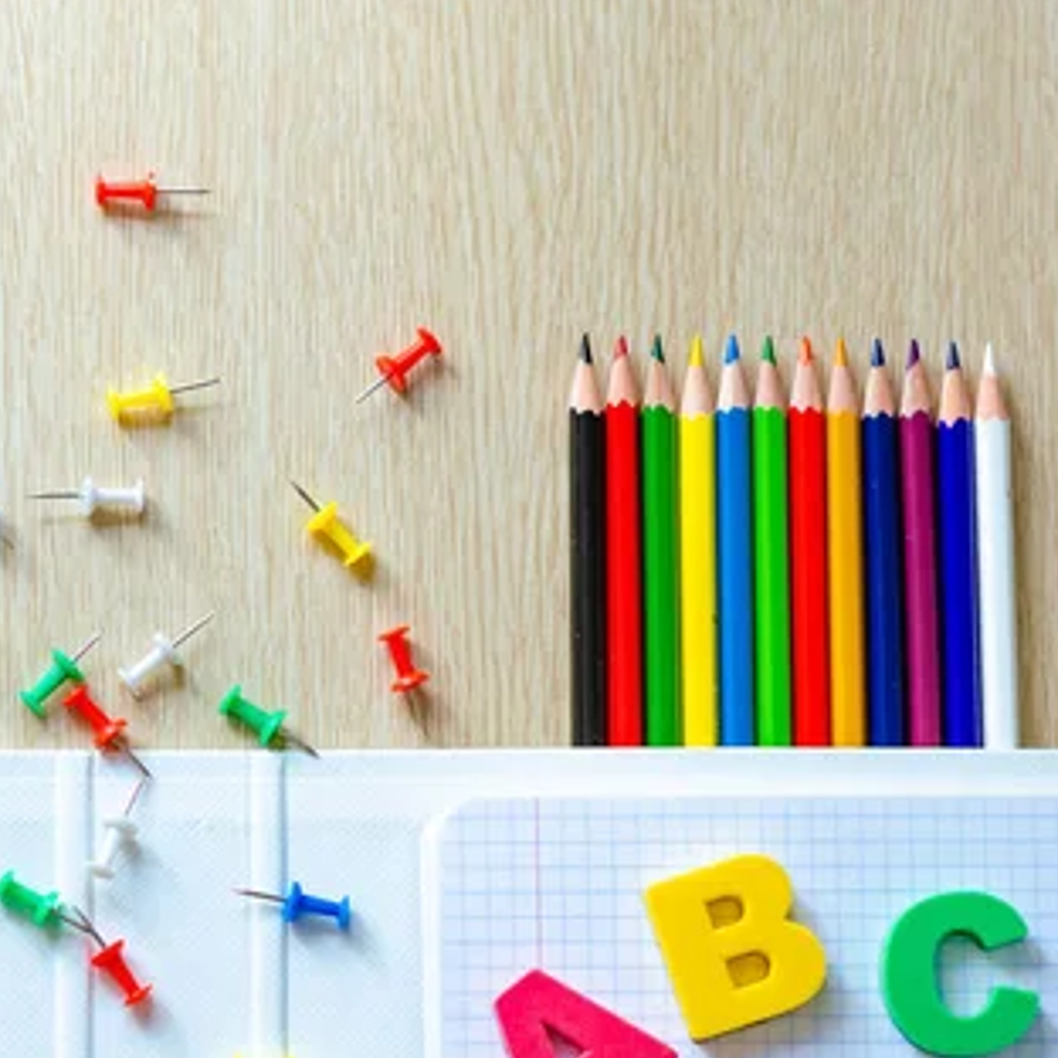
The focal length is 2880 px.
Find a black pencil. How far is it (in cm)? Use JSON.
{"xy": [588, 554], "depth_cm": 58.4}
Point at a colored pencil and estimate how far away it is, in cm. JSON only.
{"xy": [696, 557], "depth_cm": 58.3}
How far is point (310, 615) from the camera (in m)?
0.585
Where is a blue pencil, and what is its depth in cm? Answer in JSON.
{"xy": [734, 557], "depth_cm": 58.3}
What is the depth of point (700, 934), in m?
0.573
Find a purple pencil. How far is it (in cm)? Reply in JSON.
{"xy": [920, 554], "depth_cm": 58.8}
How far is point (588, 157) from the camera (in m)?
0.593
